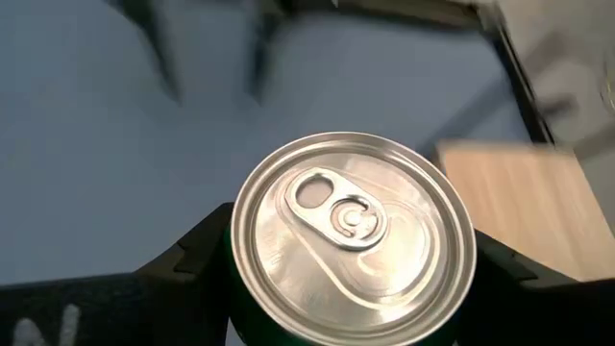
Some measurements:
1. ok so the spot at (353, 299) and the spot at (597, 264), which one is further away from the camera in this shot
The spot at (597, 264)
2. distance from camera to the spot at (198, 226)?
8.8 cm
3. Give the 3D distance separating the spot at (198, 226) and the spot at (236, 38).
32.8 cm
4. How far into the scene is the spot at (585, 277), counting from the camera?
30.8 cm
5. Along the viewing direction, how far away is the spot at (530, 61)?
52.8 cm
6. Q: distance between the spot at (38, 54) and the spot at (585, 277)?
57.4 cm
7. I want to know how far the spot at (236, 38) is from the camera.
36.2 cm
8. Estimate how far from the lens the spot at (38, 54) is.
28.9 cm
